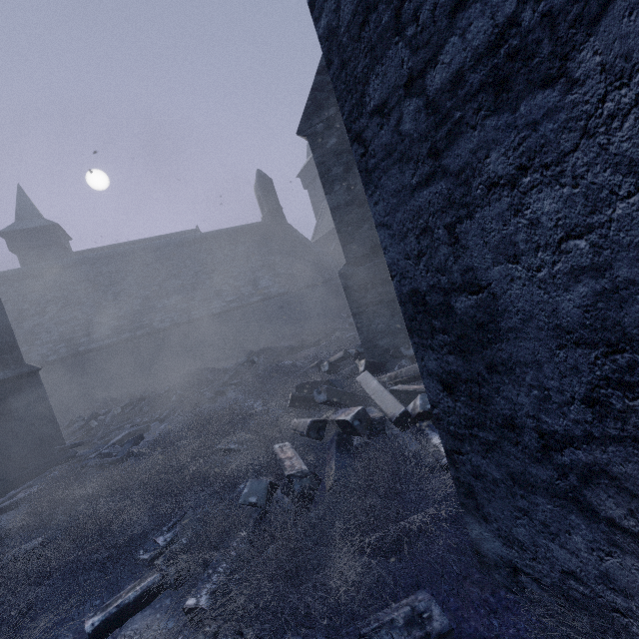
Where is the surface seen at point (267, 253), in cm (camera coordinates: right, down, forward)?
(-365, -462, 2225)

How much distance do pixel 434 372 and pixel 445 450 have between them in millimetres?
525

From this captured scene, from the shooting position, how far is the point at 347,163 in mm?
5305

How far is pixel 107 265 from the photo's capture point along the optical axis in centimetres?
2034

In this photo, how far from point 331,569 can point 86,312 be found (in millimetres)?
19470

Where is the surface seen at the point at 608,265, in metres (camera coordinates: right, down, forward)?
(0.89, -0.17, 0.98)

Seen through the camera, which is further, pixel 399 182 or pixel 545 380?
pixel 399 182

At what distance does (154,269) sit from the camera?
66.0ft

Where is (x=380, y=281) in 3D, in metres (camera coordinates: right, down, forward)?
(1.04, -0.65, 5.43)

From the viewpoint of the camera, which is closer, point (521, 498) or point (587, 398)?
point (587, 398)

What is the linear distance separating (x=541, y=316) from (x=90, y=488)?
6.03 meters

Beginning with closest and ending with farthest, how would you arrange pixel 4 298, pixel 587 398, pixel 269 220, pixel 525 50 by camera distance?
pixel 525 50 → pixel 587 398 → pixel 4 298 → pixel 269 220

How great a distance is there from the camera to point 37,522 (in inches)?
170

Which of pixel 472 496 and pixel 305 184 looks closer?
pixel 472 496

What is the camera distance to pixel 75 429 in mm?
8336

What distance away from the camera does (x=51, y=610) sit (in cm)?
242

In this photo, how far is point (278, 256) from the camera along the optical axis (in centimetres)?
2206

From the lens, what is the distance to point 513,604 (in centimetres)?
179

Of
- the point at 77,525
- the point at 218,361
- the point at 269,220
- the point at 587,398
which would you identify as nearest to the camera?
the point at 587,398

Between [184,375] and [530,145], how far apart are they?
1323 centimetres

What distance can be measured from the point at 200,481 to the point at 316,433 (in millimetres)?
1550

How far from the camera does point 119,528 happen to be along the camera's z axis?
3.23m

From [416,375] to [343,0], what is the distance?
3.99 m
